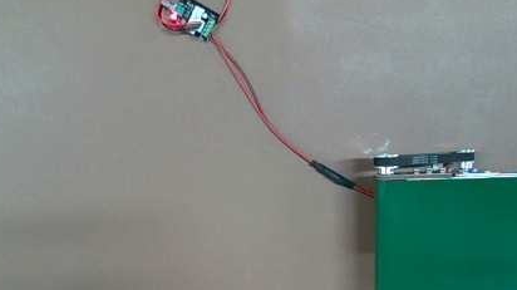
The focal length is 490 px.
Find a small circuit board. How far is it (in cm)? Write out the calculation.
Position in the image: (197, 18)
Edge pixels: (169, 3), (212, 28)
Apparent size = √((212 - 169)² + (28 - 3)²) = 50 px
True size ≈ 5.6 cm
Depth = focal length · true size / apparent size = 490 · 5.6 / 50 = 54.9 cm
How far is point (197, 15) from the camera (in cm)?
55.0
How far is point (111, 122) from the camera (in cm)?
57.8
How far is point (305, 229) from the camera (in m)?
0.601
